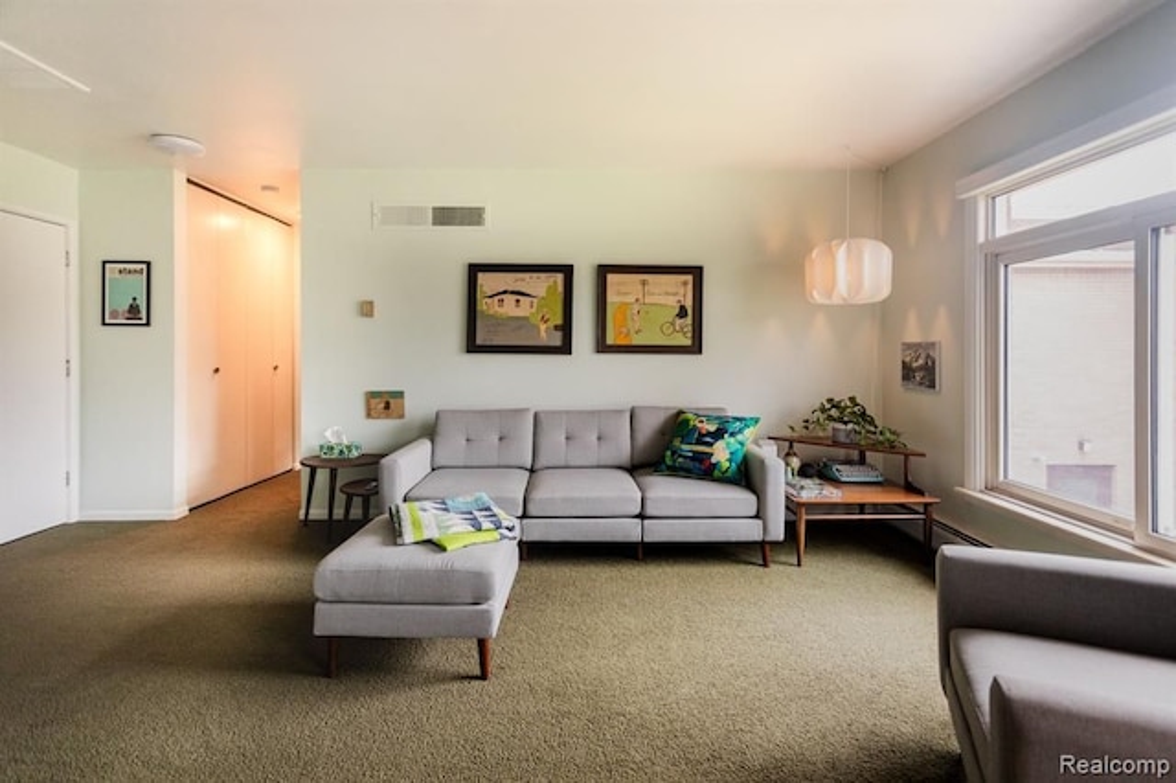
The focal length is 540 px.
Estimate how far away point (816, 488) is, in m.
3.19
